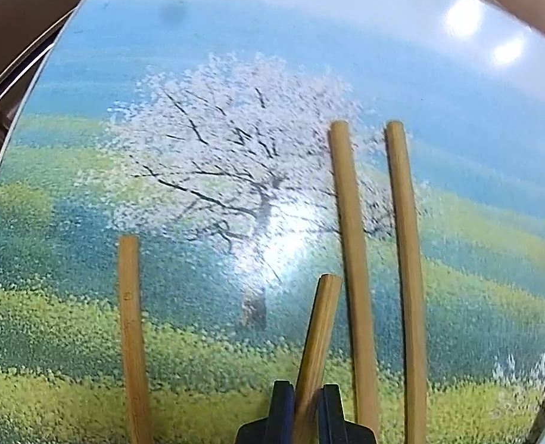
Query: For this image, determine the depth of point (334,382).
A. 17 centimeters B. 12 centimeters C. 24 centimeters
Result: B.
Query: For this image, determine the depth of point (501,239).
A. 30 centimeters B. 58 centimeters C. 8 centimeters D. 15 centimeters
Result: D.
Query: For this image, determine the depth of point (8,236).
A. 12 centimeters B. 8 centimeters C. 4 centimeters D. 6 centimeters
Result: A.
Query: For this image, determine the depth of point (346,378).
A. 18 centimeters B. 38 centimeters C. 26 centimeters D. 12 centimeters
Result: D.
